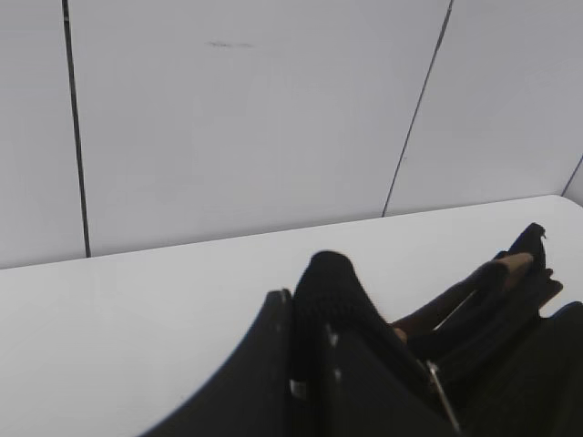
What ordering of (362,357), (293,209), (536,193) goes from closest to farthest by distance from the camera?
(362,357), (293,209), (536,193)

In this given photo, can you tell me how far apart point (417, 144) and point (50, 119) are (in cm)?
44.0

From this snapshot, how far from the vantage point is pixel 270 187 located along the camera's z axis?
542mm

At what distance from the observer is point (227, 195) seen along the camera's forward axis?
52.1 cm

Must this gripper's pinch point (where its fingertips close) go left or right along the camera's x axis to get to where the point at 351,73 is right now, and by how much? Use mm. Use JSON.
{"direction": "right", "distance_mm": 62}

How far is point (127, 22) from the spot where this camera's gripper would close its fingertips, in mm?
355

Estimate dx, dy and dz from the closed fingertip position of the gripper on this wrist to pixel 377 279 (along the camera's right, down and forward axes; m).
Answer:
(0.096, 0.056, 0.407)

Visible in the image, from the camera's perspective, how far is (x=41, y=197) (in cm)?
42.4

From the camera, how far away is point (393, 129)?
57.9cm

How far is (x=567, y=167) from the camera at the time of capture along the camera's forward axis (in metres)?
0.810

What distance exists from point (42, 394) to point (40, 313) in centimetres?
8.7

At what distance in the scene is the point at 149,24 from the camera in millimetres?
392

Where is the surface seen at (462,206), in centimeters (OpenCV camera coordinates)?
(27.2, 0.1, 72.7)

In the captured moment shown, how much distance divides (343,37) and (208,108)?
164 millimetres

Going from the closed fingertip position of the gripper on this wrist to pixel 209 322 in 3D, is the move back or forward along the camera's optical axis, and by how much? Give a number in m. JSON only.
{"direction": "forward", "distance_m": 0.305}

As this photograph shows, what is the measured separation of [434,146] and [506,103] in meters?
0.125

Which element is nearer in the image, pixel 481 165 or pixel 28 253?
pixel 28 253

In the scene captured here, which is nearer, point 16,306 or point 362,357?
point 362,357

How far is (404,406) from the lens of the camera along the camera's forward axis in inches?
2.73

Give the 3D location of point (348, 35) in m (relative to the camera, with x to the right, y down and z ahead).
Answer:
(0.058, -0.182, 0.481)

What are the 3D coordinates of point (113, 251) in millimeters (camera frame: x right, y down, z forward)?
(-198, 51, 493)

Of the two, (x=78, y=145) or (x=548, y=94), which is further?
(x=548, y=94)

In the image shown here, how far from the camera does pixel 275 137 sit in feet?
1.666

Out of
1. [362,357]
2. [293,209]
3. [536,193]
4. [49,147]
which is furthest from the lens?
[536,193]

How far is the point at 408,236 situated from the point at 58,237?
1.402ft

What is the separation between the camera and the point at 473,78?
0.592m
